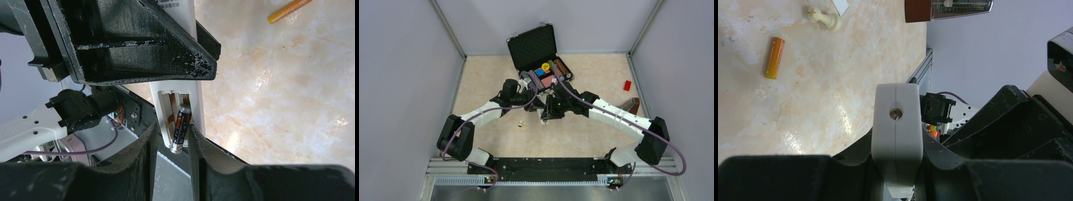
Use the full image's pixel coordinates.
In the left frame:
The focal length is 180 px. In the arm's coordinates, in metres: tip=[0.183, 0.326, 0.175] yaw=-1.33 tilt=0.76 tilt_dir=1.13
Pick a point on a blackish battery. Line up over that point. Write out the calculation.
Blackish battery: at (181, 130)
Where the gripper would land: (172, 126)
Gap right in the picture ≈ 0.008 m
Gap up in the picture ≈ -0.001 m
Picture right, in the arm's axes = (cos(yaw), sin(yaw)) = (cos(-1.33), sin(-1.33)) = (0.238, -0.971)
Picture up, in the arm's axes = (-sin(yaw), cos(yaw)) = (0.971, 0.238)
Move = gap right · picture right + gap up · picture up = 0.008 · (0.238, -0.971) + (-0.001) · (0.971, 0.238) = (0.001, -0.008) m
New position = tip + move = (0.183, 0.326) + (0.001, -0.008) = (0.184, 0.318) m
Distance to move = √(0.001² + (-0.008)²) = 0.008 m
Lined up already (within 0.02 m)? 0.008 < 0.02, so yes
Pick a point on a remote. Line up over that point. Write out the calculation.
Remote: at (198, 107)
Where the gripper would land: (172, 126)
Gap right in the picture ≈ 0.020 m
Gap up in the picture ≈ 0.023 m
Picture right, in the arm's axes = (cos(yaw), sin(yaw)) = (cos(-1.33), sin(-1.33)) = (0.238, -0.971)
Picture up, in the arm's axes = (-sin(yaw), cos(yaw)) = (0.971, 0.238)
Move = gap right · picture right + gap up · picture up = 0.020 · (0.238, -0.971) + 0.023 · (0.971, 0.238) = (0.027, -0.014) m
New position = tip + move = (0.183, 0.326) + (0.027, -0.014) = (0.210, 0.312) m
Distance to move = √(0.027² + (-0.014)²) = 0.030 m
Lined up already (within 0.02 m)? 0.030 ≥ 0.02, so no
